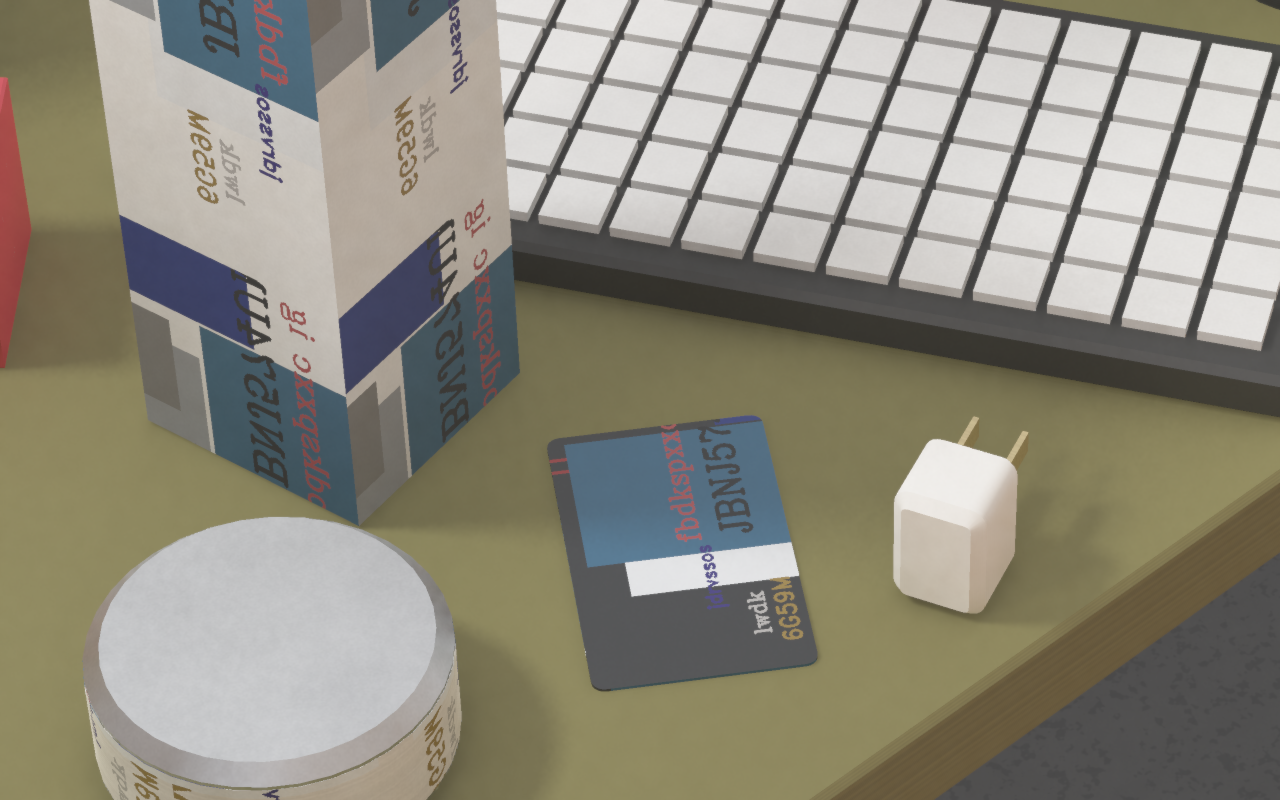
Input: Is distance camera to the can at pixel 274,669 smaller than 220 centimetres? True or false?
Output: True
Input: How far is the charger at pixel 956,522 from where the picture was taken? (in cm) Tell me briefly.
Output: The distance from the camera to the charger at pixel 956,522 is 108.8 centimetres.
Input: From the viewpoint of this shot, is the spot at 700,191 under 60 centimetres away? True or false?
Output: False
